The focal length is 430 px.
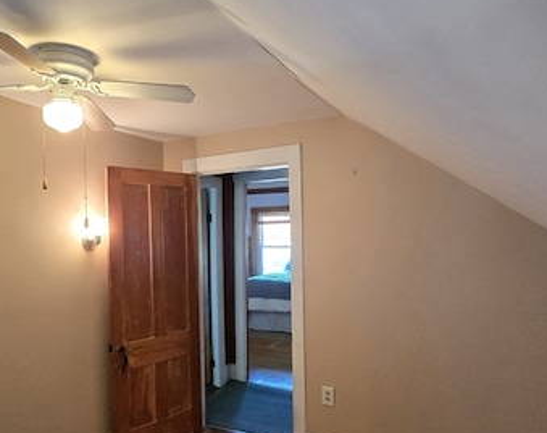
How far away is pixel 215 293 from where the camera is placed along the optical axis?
4278 millimetres

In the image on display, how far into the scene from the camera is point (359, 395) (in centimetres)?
281

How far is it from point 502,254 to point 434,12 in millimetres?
2148

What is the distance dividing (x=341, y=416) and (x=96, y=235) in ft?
6.76

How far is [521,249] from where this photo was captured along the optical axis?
248 cm

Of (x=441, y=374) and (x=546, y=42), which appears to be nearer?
(x=546, y=42)

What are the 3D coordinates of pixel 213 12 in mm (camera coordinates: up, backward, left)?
(685, -1484, 211)

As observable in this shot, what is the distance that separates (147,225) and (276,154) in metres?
1.05

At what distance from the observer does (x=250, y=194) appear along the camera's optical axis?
26.8 ft

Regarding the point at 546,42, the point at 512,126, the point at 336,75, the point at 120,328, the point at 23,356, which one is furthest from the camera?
the point at 120,328

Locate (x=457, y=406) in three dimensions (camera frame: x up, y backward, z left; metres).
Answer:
(-1.15, -2.57, -1.09)

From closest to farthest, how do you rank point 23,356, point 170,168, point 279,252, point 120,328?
point 23,356
point 120,328
point 170,168
point 279,252

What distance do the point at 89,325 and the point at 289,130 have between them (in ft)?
6.31

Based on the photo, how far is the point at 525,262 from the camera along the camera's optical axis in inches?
97.4

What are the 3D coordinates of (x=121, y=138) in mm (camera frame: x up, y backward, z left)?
(559, -3081, 1121)

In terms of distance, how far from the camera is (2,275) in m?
2.24

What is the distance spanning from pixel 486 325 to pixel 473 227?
579mm

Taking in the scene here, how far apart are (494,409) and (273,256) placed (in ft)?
19.9

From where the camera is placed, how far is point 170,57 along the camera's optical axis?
1.86 m

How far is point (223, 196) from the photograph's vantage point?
441 cm

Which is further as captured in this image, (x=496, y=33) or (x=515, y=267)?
(x=515, y=267)

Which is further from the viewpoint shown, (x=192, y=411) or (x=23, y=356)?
(x=192, y=411)

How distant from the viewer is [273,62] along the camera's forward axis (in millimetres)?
1931
